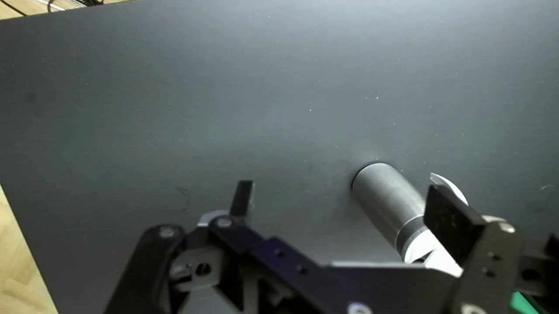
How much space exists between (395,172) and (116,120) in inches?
19.67

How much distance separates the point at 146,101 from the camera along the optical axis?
0.55 meters

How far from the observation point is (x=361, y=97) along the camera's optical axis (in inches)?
22.62

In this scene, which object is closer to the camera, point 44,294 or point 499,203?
point 499,203

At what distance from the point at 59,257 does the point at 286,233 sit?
0.45m

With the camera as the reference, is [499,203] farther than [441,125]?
Yes

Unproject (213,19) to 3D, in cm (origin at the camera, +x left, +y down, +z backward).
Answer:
(11.0, -22.6, -52.0)

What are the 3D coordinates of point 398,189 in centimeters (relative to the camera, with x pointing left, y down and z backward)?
(-18.3, 4.7, -49.8)

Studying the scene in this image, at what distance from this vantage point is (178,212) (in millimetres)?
621

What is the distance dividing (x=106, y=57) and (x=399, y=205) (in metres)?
0.52

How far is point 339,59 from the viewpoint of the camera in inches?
21.71

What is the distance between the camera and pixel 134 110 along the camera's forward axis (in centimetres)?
55.5

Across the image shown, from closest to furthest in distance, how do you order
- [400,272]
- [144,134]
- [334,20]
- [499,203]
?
[400,272] < [334,20] < [144,134] < [499,203]

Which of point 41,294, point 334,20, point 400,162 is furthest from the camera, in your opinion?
point 41,294

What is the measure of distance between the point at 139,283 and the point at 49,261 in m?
0.71

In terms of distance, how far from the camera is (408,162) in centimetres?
62.0

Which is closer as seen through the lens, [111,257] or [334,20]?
[334,20]

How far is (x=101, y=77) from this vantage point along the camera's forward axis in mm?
536

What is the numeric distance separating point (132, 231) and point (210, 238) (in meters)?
0.59

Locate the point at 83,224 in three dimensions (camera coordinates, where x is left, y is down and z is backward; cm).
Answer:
(38.0, 12.6, -61.6)

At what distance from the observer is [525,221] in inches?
26.90

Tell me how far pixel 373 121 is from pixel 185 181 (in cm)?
36.6

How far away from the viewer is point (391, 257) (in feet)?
2.26
